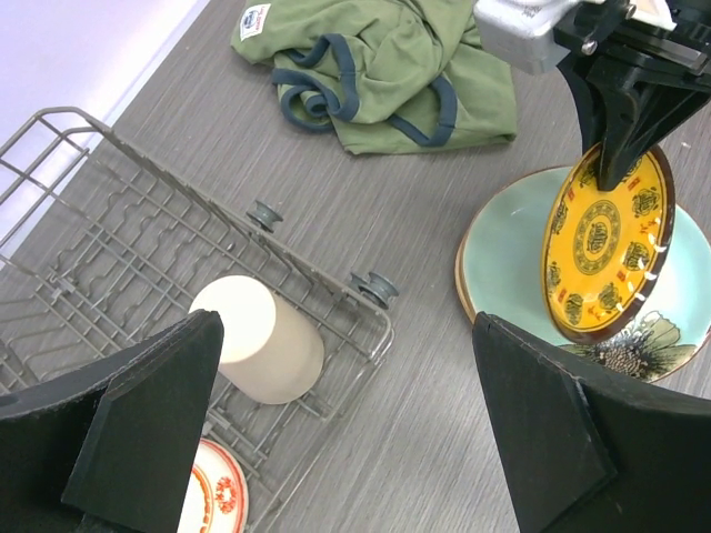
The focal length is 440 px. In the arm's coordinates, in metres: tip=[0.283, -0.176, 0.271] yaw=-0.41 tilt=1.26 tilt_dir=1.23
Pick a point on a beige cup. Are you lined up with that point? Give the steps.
Beige cup: pixel (258, 339)
Where the gripper would land if lowered straight down: (405, 394)
Offset right in the image ≈ -0.082 m
Offset up in the image ≈ 0.023 m
Image right, in the arm's axes = (cos(yaw), sin(yaw)) = (cos(-0.41), sin(-0.41)) = (0.917, -0.399)
Image up, in the arm's axes = (-sin(yaw), cos(yaw)) = (0.399, 0.917)
Move = offset right × image right + offset up × image up = -0.082 × (0.917, -0.399) + 0.023 × (0.399, 0.917) = (-0.066, 0.054) m
Target = tip + move = (0.283, -0.176) + (-0.066, 0.054) = (0.217, -0.122) m
Distance to move = √((-0.066)² + 0.054²) = 0.085 m
Lined up (within 0.02 m)? 0.085 ≥ 0.02, so no
